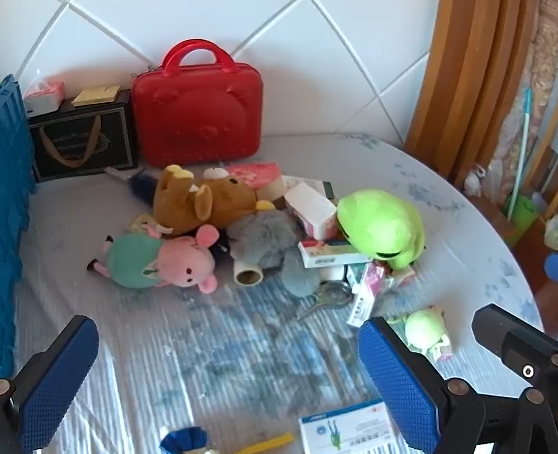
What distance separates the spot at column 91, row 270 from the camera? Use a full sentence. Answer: Looking through the camera, the spot at column 91, row 270 is about 48.5 cm away.
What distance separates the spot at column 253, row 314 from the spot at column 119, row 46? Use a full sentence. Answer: The spot at column 119, row 46 lies at a distance from the spot at column 253, row 314 of about 67.9 cm.
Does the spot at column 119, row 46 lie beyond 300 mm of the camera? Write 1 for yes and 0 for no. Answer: 1
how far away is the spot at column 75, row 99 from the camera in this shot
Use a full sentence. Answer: The spot at column 75, row 99 lies at roughly 57.9 cm from the camera.
